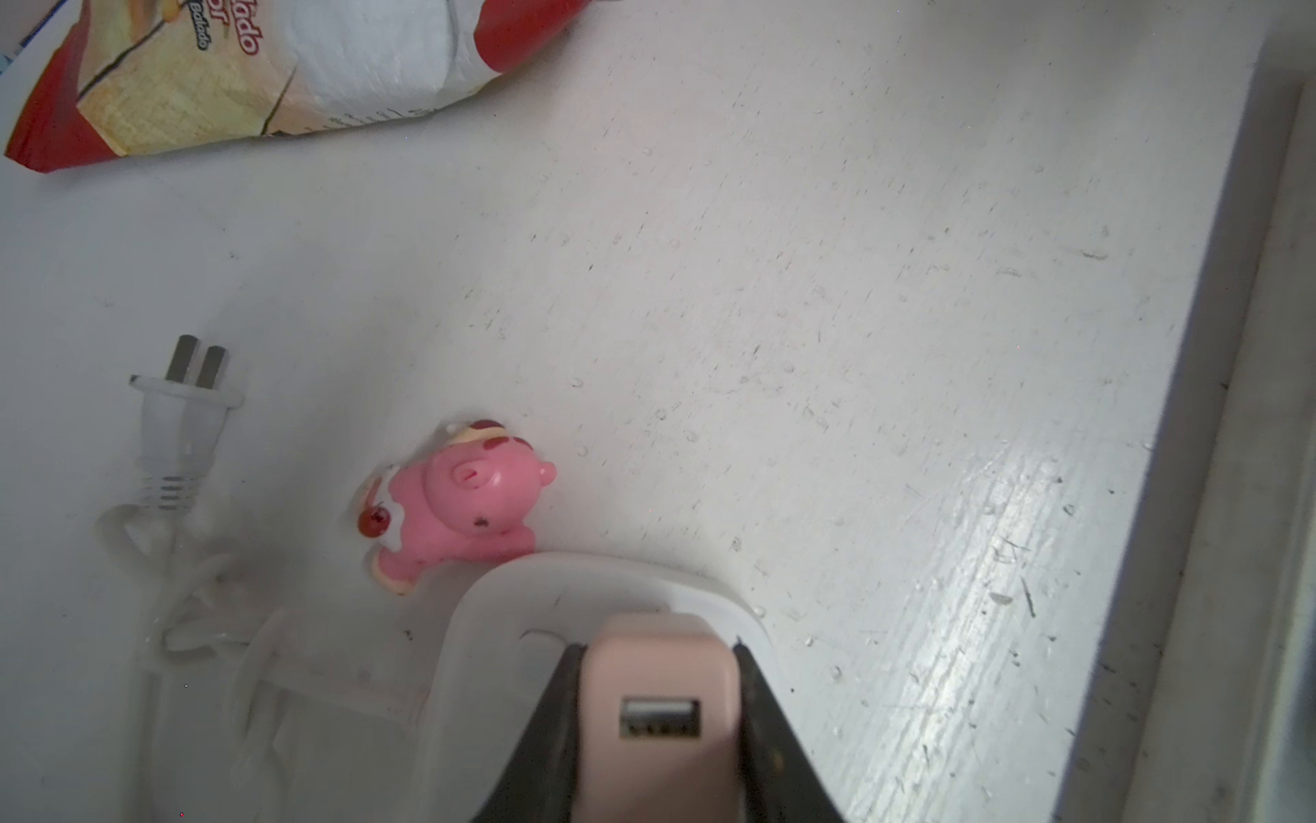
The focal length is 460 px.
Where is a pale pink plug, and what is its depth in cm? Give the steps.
Position in the image: (659, 719)
Edge pixels: (578, 718), (740, 718)
Size in the image = 740 - 578 = 162 px
Real size ≈ 2.5 cm
Depth = focal length × real size / size in the image = 460 × 2.5 / 162 = 7.1 cm
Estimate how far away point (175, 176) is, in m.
0.206
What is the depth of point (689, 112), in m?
0.194
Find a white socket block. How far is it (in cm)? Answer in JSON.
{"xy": [499, 619], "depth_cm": 13.3}
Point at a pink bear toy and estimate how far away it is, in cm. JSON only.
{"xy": [463, 499], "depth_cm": 13.6}
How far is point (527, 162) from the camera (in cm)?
19.4
